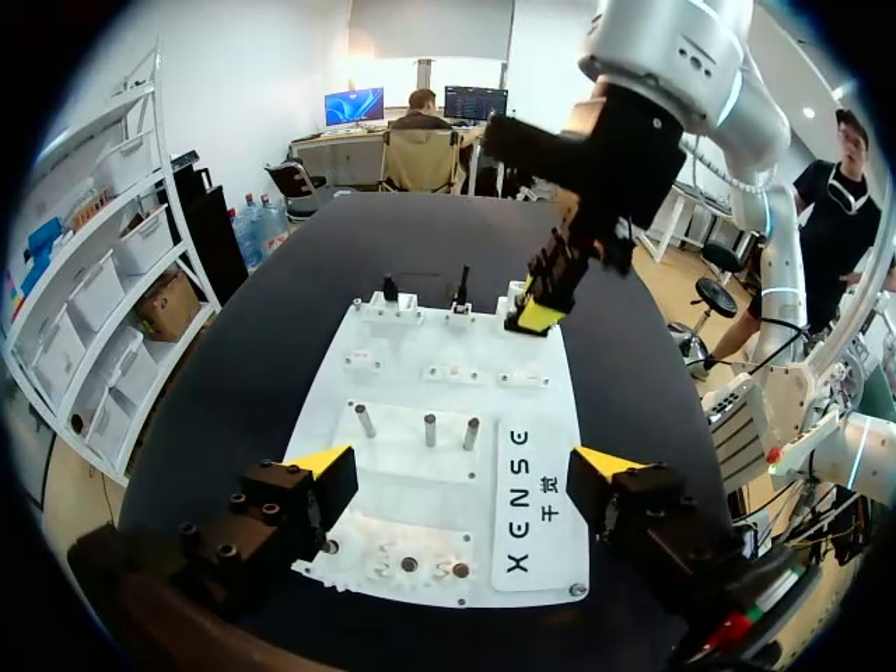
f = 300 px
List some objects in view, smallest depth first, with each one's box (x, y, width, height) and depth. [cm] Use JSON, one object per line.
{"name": "white assembly board", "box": [284, 293, 305, 315], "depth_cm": 24.0}
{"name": "plastic water bottle", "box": [228, 209, 34, 63], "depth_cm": 142.9}
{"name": "beige office chair", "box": [381, 129, 84, 64], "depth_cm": 156.3}
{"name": "plastic water bottle", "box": [258, 193, 30, 65], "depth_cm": 159.4}
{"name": "computer monitor", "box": [444, 85, 64, 35], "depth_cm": 201.6}
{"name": "computer monitor", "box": [325, 87, 60, 39], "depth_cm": 207.3}

